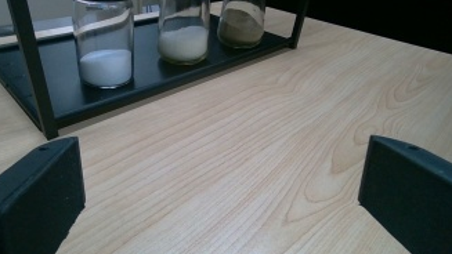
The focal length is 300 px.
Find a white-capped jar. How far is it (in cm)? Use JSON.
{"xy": [239, 33], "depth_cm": 43.5}
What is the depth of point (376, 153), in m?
0.089
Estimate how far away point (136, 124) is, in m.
0.286
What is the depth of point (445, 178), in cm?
6.8
